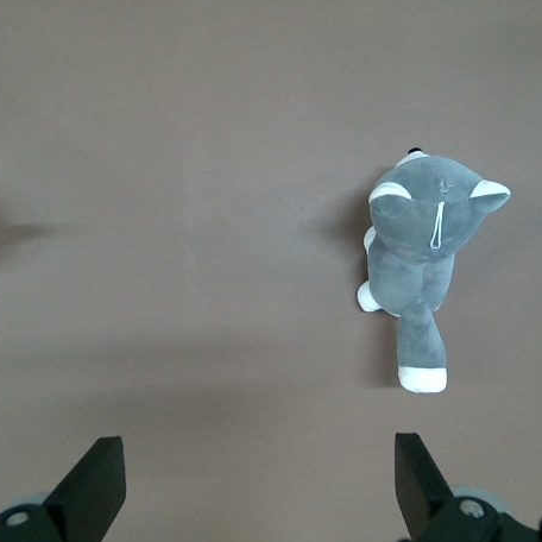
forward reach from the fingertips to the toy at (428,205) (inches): 12
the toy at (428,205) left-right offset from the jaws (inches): right: 6
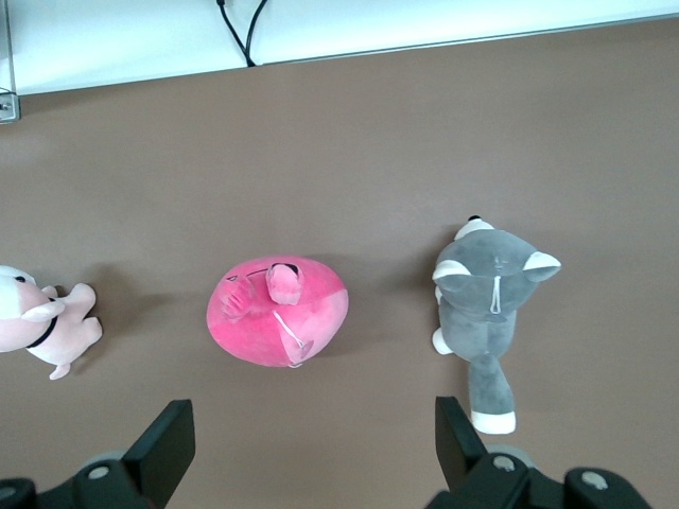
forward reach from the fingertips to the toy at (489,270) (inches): 12
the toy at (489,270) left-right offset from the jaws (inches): right: 7
